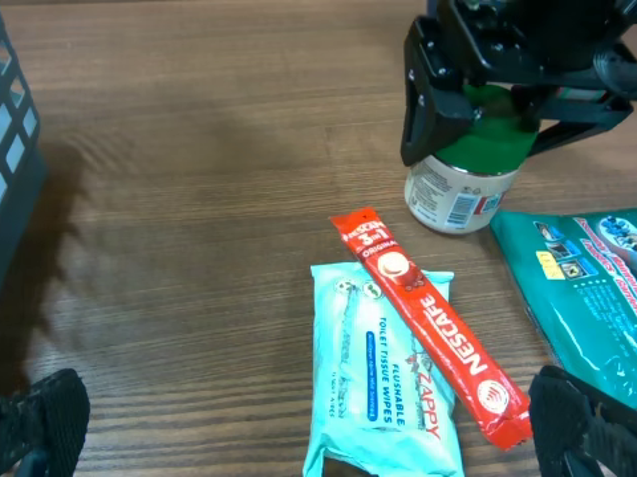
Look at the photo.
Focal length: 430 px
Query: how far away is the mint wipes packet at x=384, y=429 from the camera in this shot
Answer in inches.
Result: 7.4 in
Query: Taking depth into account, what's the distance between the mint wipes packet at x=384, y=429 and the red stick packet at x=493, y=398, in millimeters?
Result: 54 mm
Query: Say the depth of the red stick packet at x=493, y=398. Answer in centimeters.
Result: 19.9 cm
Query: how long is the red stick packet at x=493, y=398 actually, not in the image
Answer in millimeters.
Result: 152 mm
